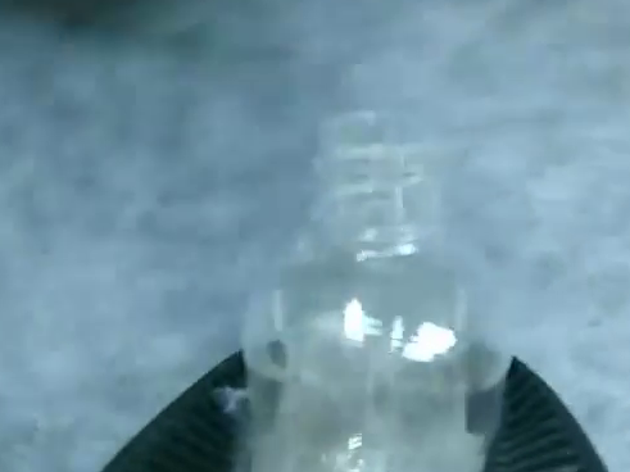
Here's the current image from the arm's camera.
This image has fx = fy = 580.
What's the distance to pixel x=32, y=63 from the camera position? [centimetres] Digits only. 9.9
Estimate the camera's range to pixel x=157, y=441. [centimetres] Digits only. 9.0
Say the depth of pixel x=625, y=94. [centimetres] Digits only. 9.1
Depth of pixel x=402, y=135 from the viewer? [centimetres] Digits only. 9.8
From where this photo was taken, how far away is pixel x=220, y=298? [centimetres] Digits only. 11.7
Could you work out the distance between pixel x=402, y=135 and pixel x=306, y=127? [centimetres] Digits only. 1.6
